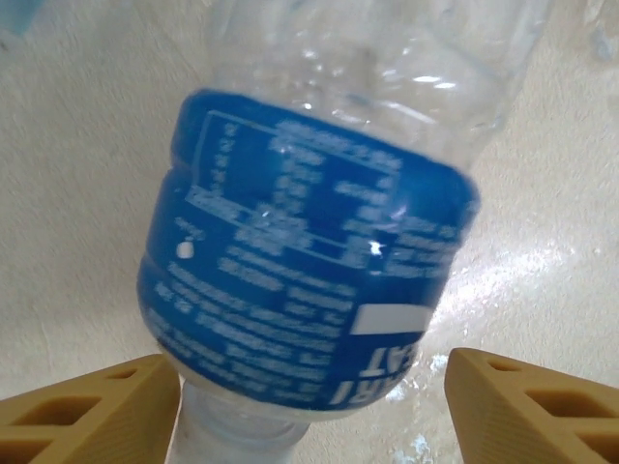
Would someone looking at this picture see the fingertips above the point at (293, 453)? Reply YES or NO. YES
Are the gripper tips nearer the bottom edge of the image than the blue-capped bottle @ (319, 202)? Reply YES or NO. YES
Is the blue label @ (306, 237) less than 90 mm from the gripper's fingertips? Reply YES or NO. YES
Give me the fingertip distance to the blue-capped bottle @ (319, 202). 52 mm
